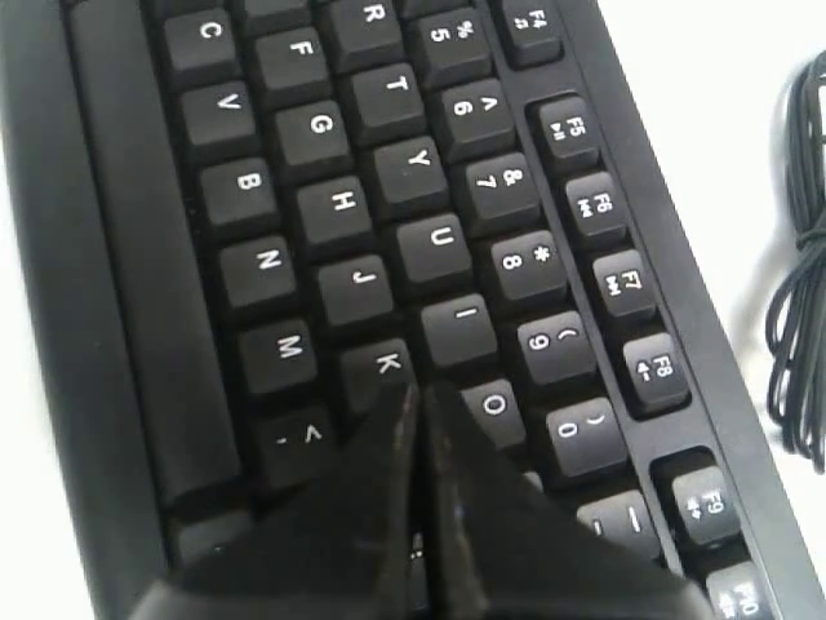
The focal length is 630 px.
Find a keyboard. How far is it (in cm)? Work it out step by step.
Location: (328, 203)
Edges: (32, 310), (713, 310)
Apparent size = 713 - 32 = 681 px
Actual size ≈ 14.8 cm
Depth = focal length · actual size / apparent size = 630 · 14.8 / 681 = 13.7 cm
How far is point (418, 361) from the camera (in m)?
0.14
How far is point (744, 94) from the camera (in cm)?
17.9
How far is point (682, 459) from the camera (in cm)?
13.4
